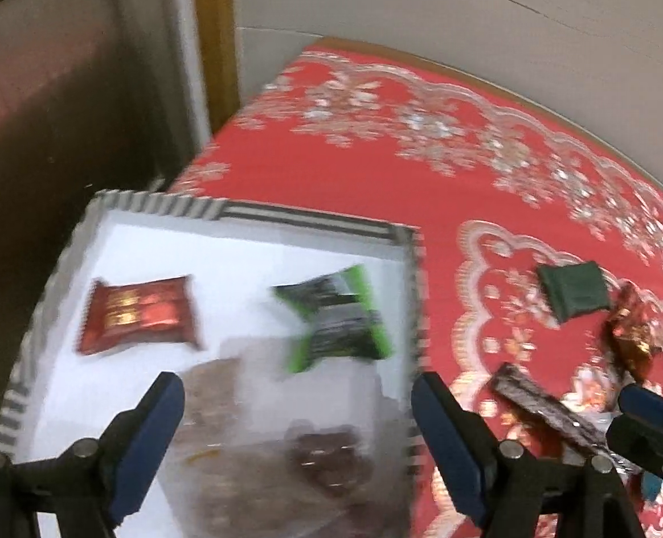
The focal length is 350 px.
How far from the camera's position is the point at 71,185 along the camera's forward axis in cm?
34.9

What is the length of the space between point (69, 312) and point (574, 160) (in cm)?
60.0

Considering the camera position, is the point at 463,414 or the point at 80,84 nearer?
the point at 463,414

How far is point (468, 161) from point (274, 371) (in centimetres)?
28.5

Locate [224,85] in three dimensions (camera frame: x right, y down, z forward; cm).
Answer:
(-19.4, -35.0, 57.3)

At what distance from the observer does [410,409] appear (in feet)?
0.60

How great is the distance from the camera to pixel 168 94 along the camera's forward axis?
494 mm

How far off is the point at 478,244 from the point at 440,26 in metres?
0.41

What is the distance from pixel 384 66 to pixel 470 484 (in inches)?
19.99

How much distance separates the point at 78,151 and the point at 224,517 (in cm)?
44.3

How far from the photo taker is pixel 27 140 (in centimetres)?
25.3

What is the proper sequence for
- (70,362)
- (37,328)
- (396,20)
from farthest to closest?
(396,20) → (70,362) → (37,328)

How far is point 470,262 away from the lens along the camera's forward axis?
0.855 feet

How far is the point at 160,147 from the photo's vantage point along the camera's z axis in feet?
1.74

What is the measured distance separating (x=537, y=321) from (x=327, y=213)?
0.18 metres

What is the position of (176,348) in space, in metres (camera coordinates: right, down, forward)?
(-0.092, 0.048, 0.191)

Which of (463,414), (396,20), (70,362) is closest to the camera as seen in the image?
(463,414)

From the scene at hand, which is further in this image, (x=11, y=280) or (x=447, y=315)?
(x=11, y=280)

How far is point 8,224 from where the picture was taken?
0.851ft

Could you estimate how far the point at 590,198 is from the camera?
1.155 ft

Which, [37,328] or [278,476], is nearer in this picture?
[278,476]

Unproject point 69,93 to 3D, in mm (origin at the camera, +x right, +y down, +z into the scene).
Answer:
(-304, -217, 288)

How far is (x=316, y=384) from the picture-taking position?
7.56 inches
